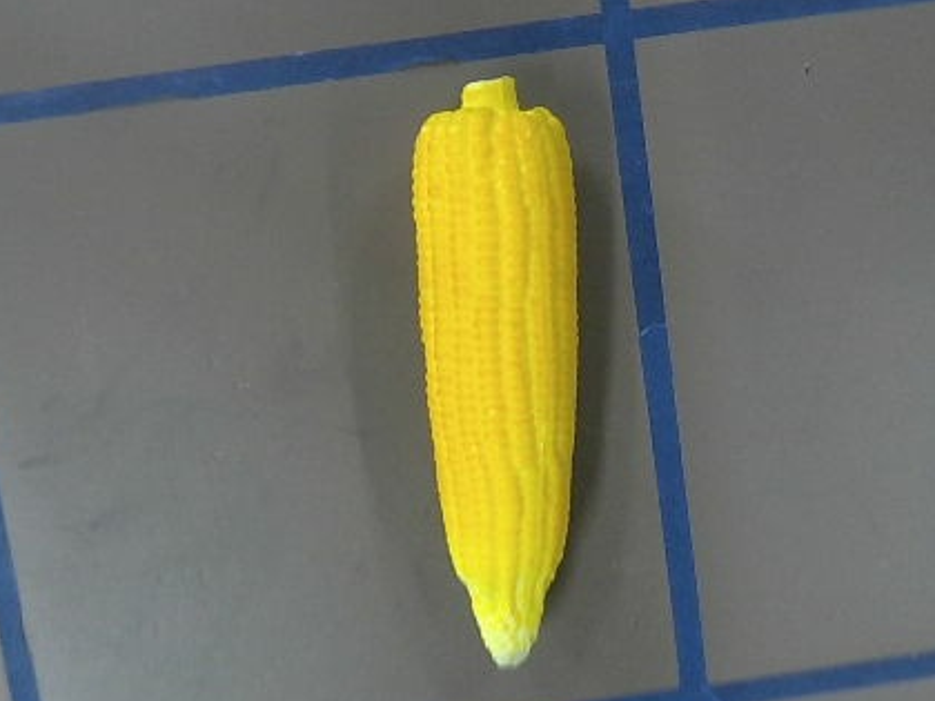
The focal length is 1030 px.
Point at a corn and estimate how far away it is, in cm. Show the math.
Pixel: (493, 183)
Edges: (487, 81), (517, 663)
Span in pixels = sqrt((517 - 487)^2 + (663 - 81)^2) = 583 px
Real span: about 18.7 cm
Depth = focal length * real span / span in pixels = 1030 * 18.7 / 583 = 33.0 cm
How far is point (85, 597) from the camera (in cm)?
36.3
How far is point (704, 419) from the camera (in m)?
0.362
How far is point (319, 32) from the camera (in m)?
0.342
